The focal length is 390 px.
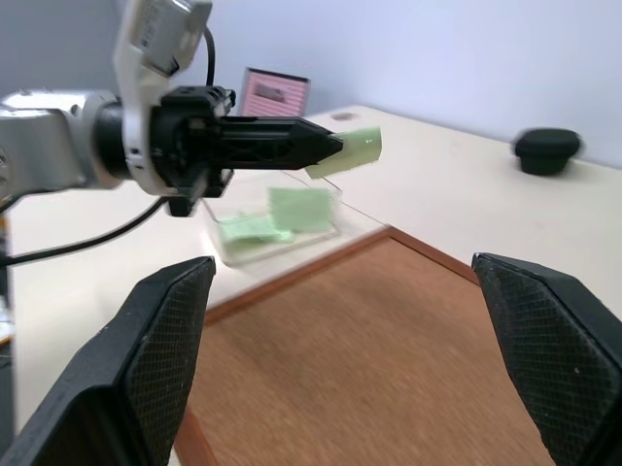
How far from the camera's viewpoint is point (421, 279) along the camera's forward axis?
1.142 ft

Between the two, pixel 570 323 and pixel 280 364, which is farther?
pixel 280 364

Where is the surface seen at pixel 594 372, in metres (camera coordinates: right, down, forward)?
(0.046, 0.022, 0.060)

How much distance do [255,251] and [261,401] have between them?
0.619 feet

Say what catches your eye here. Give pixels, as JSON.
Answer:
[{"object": "transparent rectangular plastic box", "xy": [277, 224]}]

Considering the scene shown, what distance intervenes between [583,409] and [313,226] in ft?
1.29

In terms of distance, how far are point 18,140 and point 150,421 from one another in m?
0.21

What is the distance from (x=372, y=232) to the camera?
418 millimetres

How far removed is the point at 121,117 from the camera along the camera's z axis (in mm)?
211

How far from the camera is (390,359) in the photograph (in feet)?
0.89

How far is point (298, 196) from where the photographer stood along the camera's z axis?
1.402 feet

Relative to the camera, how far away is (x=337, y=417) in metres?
0.24

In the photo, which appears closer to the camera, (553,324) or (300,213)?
(553,324)

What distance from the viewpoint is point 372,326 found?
0.30 meters

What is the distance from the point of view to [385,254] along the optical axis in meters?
0.39

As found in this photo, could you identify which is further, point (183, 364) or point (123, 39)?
point (123, 39)

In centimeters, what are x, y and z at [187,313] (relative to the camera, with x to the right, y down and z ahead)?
(-2.5, 1.7, 8.1)

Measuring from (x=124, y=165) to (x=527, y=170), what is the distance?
1.785 feet
